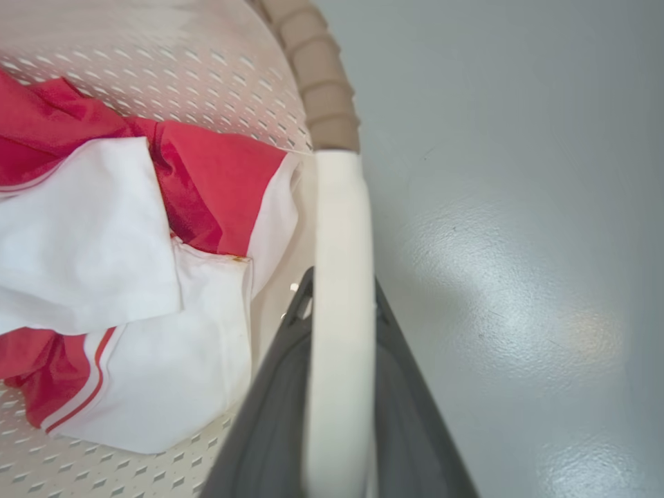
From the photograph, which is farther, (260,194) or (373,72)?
(373,72)

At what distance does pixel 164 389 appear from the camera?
19.3 centimetres

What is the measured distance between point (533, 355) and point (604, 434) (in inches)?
2.21

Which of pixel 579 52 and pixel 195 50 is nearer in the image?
pixel 195 50

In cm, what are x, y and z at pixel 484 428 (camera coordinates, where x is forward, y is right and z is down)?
(20.1, 9.0, 10.6)

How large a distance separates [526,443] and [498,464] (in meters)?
0.021

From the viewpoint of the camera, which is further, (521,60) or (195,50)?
(521,60)

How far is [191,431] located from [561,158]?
0.261m

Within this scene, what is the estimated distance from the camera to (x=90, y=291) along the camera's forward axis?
172mm

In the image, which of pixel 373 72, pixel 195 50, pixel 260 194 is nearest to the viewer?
pixel 195 50

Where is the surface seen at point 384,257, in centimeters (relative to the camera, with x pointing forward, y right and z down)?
(21.2, 3.3, 0.6)

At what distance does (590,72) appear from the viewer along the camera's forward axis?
0.185m

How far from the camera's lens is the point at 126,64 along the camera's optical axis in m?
0.142

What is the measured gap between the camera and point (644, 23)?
0.178 metres

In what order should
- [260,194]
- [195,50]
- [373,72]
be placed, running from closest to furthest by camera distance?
[195,50] < [260,194] < [373,72]

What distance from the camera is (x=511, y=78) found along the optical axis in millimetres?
195

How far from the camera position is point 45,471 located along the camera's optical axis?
0.164 metres

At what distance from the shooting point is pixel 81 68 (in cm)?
14.9

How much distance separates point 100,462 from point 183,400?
0.171 ft

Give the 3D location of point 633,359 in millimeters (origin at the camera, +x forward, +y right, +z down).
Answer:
(181, 162, 59)

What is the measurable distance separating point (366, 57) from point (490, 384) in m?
0.214

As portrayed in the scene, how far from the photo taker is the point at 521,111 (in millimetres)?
194

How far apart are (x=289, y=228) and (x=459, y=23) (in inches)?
6.35
